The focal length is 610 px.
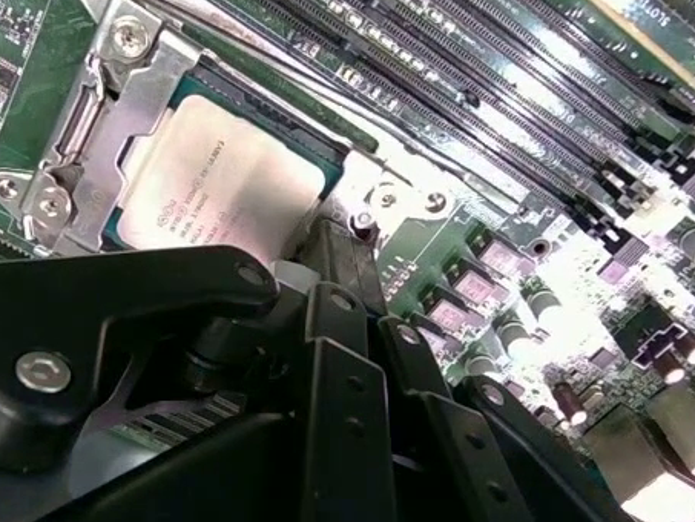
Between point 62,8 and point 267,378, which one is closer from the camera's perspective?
point 267,378

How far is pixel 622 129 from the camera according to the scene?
0.496 feet

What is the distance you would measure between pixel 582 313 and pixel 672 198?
0.045 metres

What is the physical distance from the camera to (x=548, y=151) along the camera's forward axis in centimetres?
15.3

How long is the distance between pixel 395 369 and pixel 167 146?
74 millimetres

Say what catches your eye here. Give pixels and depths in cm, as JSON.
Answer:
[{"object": "cpu", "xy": [215, 180], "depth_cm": 14.4}, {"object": "metal-framed socket", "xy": [109, 51], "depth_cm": 13.2}]

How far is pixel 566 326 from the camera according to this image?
180 millimetres

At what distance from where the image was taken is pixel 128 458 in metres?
0.184

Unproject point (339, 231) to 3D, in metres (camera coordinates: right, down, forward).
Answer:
(-0.002, -0.008, 0.158)

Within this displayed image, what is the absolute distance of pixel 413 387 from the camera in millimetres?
105

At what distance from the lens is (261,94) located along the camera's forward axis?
5.52 inches

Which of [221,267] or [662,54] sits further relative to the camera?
[662,54]

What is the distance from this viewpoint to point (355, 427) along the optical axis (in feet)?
0.270

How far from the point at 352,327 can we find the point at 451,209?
5.9 centimetres

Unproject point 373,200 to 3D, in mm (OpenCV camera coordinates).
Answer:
(6, -15, 152)

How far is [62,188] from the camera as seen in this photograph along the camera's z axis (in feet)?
0.475

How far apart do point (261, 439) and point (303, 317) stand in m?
0.035

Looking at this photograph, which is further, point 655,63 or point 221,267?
point 655,63
